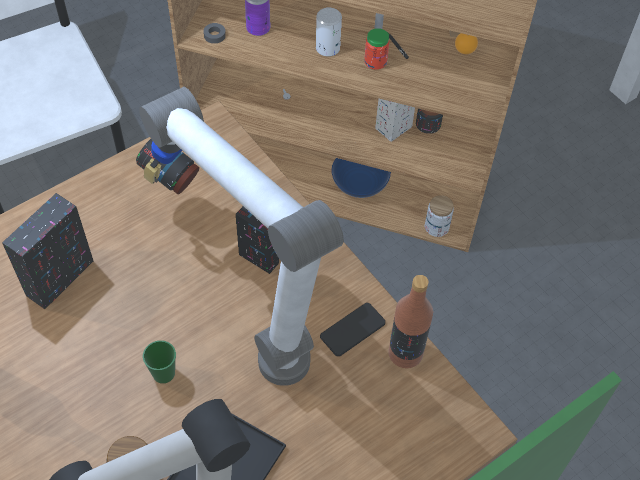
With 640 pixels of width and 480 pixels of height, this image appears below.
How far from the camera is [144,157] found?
215.1 cm

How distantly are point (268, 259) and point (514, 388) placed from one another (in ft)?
3.175

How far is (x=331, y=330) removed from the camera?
7.128 ft

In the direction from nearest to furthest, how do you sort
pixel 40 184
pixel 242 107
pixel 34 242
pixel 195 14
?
pixel 34 242 < pixel 195 14 < pixel 242 107 < pixel 40 184

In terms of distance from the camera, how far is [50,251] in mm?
2090

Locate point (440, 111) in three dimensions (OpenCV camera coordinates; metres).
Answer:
(0.313, -0.334, 2.572)

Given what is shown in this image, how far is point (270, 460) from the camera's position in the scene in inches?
79.20

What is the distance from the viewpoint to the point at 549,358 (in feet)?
9.367

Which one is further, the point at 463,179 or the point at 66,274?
the point at 463,179

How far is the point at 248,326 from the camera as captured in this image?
2.183 meters

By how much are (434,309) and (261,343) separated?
1016 mm

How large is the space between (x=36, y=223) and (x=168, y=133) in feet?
1.330

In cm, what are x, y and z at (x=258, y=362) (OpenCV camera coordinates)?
(-13.1, 26.0, 210.6)

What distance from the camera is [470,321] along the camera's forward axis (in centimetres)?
291.6

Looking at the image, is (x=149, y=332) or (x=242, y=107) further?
(x=242, y=107)

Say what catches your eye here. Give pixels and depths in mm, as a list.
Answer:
- box (49,250): 2085 mm
- bottle (411,325): 1978 mm

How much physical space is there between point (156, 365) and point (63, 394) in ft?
0.660

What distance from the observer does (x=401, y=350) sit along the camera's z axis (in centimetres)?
207.4
